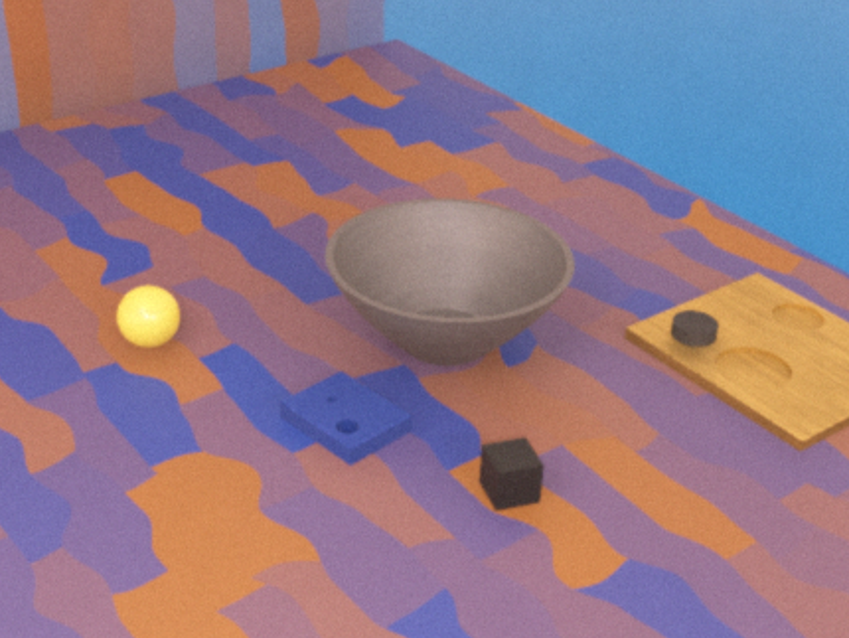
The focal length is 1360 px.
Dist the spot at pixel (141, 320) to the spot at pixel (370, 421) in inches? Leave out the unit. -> 6.6
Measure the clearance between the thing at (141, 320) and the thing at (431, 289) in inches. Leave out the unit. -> 4.1
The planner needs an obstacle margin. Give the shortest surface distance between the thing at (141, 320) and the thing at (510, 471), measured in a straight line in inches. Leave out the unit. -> 9.1
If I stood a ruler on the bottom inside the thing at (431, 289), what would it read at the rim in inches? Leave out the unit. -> 2.3
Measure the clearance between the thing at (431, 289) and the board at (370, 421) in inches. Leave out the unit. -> 1.3
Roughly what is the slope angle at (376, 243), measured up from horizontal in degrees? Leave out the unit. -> 56
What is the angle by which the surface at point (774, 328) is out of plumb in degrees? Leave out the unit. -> 83
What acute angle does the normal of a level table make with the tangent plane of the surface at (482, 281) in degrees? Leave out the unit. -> 42
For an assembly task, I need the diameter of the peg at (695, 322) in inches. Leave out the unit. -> 1.2
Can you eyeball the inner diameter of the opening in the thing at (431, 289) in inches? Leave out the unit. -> 5.9
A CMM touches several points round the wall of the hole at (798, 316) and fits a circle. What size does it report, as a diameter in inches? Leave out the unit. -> 1.4
